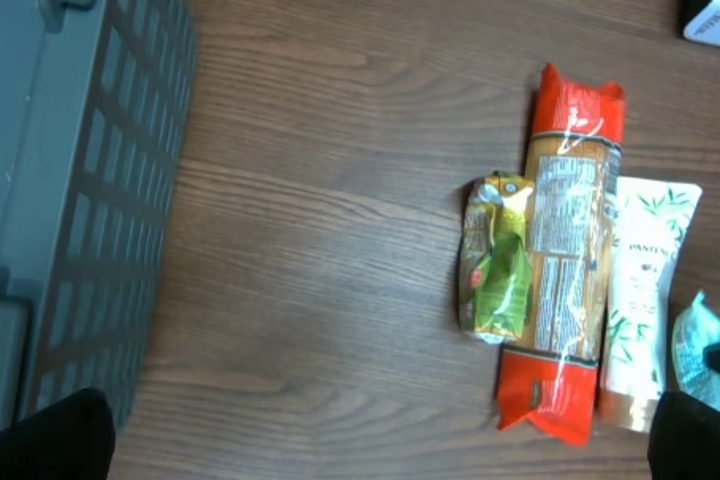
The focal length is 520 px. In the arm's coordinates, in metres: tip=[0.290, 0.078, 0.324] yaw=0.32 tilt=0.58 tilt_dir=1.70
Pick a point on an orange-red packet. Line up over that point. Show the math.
Orange-red packet: at (546, 393)
Spot straight below the gripper: (322, 321)
Gap right in the image ~ 0.173 m
Gap up in the image ~ -0.054 m
Image right, in the arm's axes = (cos(yaw), sin(yaw)) = (cos(0.32), sin(0.32)) = (0.949, 0.315)
Image up, in the arm's axes = (-sin(yaw), cos(yaw)) = (-0.315, 0.949)
Move = gap right * image right + gap up * image up = 0.173 * (0.949, 0.315) + (-0.054) * (-0.315, 0.949) = (0.181, 0.003) m
New position = tip + move = (0.290, 0.078) + (0.181, 0.003) = (0.471, 0.081) m
Length of the move = sqrt(0.181**2 + 0.003**2) = 0.181 m
Already lined up (within 0.02 m)? 0.181 >= 0.02, so no
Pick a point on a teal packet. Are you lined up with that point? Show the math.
Teal packet: at (700, 328)
Spot straight below the gripper: (322, 321)
Gap right in the image ~ 0.301 m
Gap up in the image ~ -0.004 m
Image right, in the arm's axes = (cos(yaw), sin(yaw)) = (cos(0.32), sin(0.32)) = (0.949, 0.315)
Image up, in the arm's axes = (-sin(yaw), cos(yaw)) = (-0.315, 0.949)
Move = gap right * image right + gap up * image up = 0.301 * (0.949, 0.315) + (-0.004) * (-0.315, 0.949) = (0.287, 0.091) m
New position = tip + move = (0.290, 0.078) + (0.287, 0.091) = (0.577, 0.169) m
Length of the move = sqrt(0.287**2 + 0.091**2) = 0.301 m
Lined up (within 0.02 m)? 0.301 >= 0.02, so no
